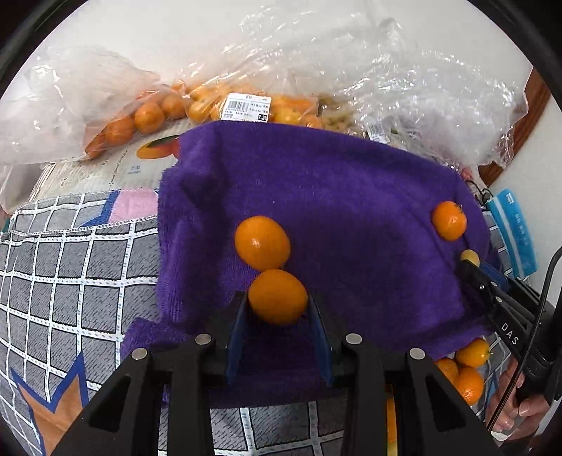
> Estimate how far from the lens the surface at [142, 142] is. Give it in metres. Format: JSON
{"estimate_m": 0.194}
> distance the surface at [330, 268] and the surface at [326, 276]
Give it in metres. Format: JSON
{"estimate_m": 0.007}
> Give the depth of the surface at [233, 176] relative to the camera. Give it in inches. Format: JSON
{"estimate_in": 6.6}
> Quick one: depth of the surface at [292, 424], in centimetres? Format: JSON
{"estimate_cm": 9.9}
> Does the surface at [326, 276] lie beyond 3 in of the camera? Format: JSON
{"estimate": true}
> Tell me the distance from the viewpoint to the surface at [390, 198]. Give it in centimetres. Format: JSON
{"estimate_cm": 20.0}
